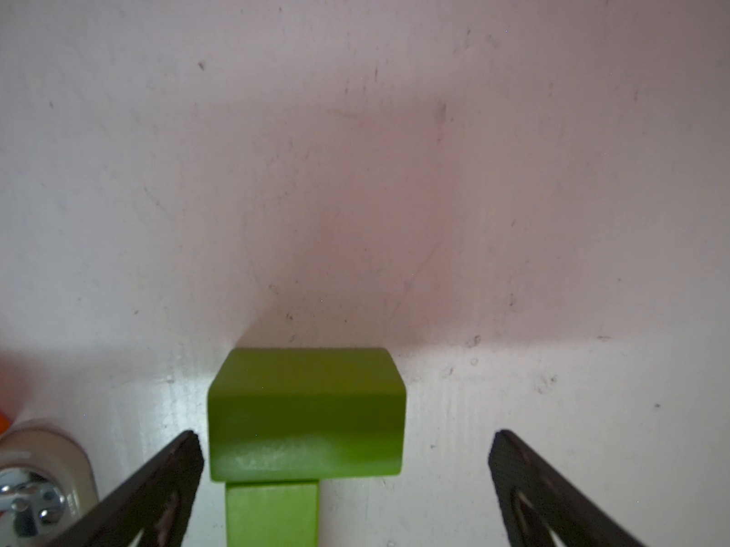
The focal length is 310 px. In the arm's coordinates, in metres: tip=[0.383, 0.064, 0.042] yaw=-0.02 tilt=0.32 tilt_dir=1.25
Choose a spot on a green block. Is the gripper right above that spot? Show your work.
Green block: pixel (305, 411)
Where the gripper would land: (352, 442)
Gap right in the picture ≈ -0.014 m
Gap up in the picture ≈ 0.011 m
Picture right, in the arm's axes = (cos(yaw), sin(yaw)) = (cos(-0.02), sin(-0.02)) = (1.000, -0.020)
Picture up, in the arm's axes = (-sin(yaw), cos(yaw)) = (0.020, 1.000)
Move = gap right × picture right + gap up × picture up = -0.014 × (1.000, -0.020) + 0.011 × (0.020, 1.000) = (-0.014, 0.011) m
Goal = tip + move = (0.383, 0.064) + (-0.014, 0.011) = (0.369, 0.075) m
Distance to move = √((-0.014)² + 0.011²) = 0.018 m
Lined up (within 0.02 m)? 0.018 < 0.02, so yes
